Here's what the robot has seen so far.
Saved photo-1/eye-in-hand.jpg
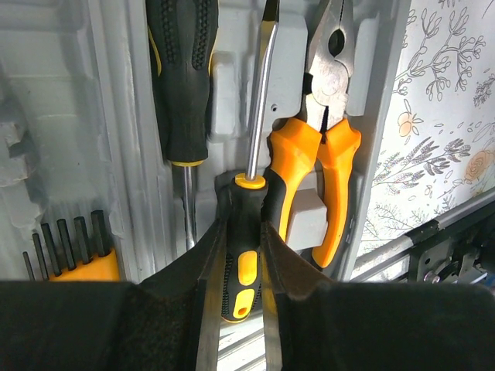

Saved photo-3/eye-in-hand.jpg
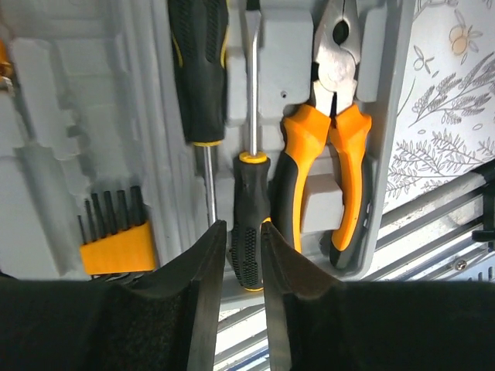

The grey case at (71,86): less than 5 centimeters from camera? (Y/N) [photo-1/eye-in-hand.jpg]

N

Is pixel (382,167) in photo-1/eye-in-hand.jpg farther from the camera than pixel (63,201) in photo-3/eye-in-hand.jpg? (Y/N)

Y

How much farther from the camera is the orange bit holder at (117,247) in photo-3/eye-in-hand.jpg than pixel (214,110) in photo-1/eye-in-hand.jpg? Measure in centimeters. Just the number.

3.9

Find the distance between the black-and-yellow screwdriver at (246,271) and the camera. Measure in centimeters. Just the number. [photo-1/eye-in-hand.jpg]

13.8

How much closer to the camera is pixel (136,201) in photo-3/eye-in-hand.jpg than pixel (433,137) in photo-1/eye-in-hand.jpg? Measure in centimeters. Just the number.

5.4

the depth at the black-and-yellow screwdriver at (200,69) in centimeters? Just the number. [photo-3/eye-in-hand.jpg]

12.7

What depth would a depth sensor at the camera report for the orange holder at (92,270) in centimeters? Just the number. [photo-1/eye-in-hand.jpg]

13.1

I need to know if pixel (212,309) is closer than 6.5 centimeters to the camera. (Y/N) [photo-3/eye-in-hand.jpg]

N

